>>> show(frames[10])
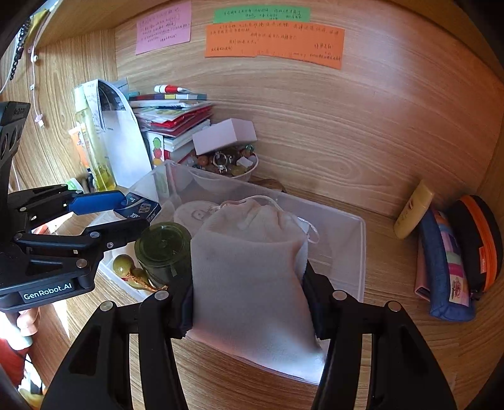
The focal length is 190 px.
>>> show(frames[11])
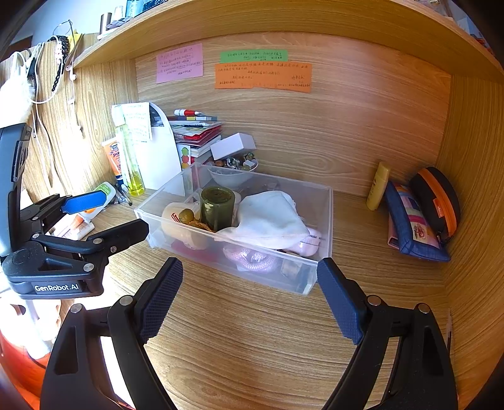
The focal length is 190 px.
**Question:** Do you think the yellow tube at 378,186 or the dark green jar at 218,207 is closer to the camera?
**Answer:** The dark green jar.

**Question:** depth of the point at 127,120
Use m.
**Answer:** Roughly 0.319 metres.

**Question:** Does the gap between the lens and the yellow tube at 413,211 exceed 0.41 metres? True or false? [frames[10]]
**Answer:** False.

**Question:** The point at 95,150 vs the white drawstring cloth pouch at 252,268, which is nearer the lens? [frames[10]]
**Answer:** The white drawstring cloth pouch at 252,268.

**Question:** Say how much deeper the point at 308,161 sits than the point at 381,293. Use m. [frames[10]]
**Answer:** Roughly 0.108 metres.

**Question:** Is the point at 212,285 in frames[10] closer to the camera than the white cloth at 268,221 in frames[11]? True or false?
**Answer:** True.

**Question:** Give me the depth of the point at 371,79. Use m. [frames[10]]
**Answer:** Roughly 0.177 metres.

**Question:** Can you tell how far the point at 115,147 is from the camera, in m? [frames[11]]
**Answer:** Roughly 0.395 metres.

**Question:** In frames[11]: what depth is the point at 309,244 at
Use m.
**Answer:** Roughly 0.230 metres.

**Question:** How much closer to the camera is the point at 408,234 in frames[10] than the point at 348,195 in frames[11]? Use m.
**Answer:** 0.150 metres.

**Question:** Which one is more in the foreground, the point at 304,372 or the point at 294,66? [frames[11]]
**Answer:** The point at 304,372.

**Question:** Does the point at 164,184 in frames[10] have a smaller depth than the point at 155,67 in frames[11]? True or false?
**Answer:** True.

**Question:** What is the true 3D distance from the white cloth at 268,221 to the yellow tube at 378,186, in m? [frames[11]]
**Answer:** Roughly 0.282 metres.

